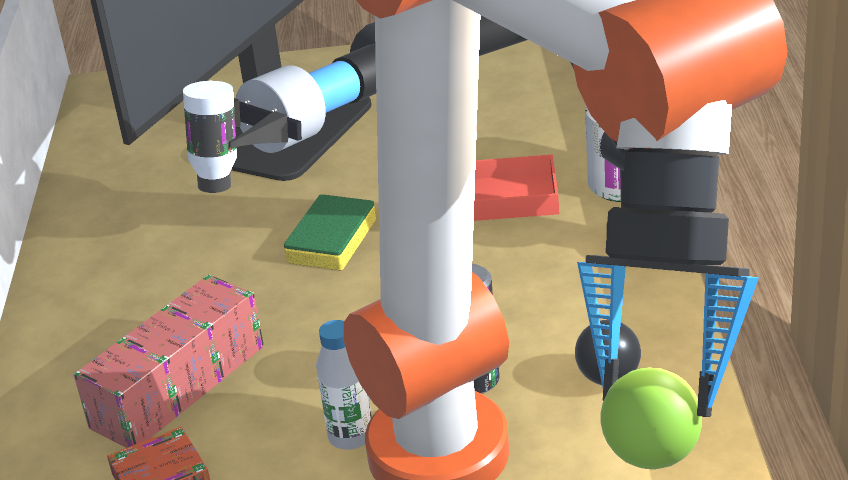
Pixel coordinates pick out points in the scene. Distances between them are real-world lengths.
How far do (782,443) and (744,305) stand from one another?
137.4 centimetres

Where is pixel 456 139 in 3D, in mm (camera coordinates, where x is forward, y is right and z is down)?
(1242, 26, -80)

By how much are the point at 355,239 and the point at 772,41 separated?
0.790m

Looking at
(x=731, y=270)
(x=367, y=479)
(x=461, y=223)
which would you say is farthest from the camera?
(x=367, y=479)

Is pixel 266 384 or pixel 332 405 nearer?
pixel 332 405

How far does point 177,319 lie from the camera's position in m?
1.622

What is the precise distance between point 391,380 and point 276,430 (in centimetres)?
22.5

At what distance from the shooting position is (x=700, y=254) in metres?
1.106

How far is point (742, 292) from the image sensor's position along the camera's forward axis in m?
1.092

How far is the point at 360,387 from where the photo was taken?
1.509 m

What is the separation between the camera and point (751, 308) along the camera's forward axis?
2.690 meters

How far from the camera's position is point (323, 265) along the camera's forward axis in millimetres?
1799

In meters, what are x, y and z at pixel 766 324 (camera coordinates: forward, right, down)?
(2.650, 0.582, 0.144)

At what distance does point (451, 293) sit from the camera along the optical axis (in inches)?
53.38

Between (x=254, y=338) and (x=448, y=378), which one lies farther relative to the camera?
(x=254, y=338)

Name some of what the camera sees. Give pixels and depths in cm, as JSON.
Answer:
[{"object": "tray", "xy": [515, 187], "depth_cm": 190.3}, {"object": "bottle", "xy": [341, 391], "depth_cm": 150.0}]

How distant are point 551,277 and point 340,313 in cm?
23.9

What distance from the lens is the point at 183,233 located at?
74.44 inches
